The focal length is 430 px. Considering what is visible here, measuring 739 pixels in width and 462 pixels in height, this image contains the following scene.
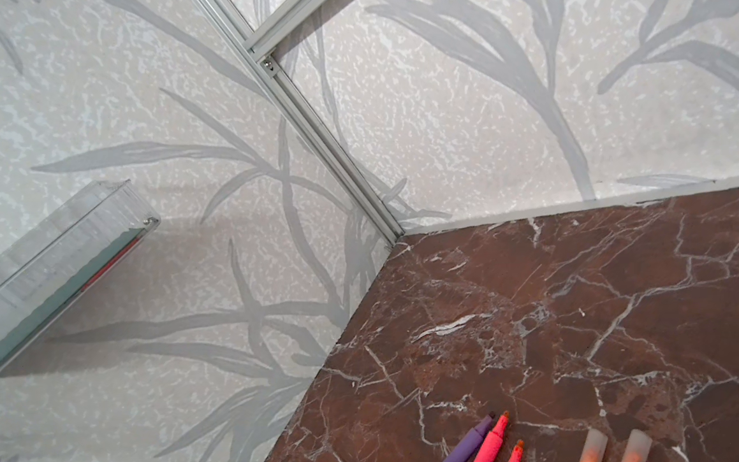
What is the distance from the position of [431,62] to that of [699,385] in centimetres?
45.5

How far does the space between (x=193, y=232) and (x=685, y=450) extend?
2.069 ft

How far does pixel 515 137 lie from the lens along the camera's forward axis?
23.14 inches

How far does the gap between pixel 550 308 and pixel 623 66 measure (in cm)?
25.8

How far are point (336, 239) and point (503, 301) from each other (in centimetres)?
36.7

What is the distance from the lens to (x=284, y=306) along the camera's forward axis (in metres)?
0.733

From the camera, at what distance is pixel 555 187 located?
60.4cm

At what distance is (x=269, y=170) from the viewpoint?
2.436 ft

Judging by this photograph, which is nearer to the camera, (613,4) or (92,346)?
(613,4)

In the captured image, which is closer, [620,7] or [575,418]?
[575,418]

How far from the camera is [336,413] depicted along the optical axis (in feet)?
1.927

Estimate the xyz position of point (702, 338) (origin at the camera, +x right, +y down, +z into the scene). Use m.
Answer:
(0.287, 0.087, 0.346)

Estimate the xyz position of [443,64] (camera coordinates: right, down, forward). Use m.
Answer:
(0.099, -0.204, 0.576)

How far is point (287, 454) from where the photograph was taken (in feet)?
1.940

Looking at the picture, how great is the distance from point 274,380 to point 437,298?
0.989ft

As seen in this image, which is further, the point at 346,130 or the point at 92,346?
the point at 346,130

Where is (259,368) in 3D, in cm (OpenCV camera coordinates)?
(-17.5, 20.9, 69.5)

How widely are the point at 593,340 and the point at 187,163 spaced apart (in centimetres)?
58.6

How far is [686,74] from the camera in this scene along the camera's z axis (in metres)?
0.429

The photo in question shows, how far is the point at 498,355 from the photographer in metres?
0.475

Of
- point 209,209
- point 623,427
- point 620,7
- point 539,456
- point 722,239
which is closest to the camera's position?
point 623,427

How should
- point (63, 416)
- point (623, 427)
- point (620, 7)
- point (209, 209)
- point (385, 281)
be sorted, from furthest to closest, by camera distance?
point (385, 281) → point (209, 209) → point (63, 416) → point (620, 7) → point (623, 427)

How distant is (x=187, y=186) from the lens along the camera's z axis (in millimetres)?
661
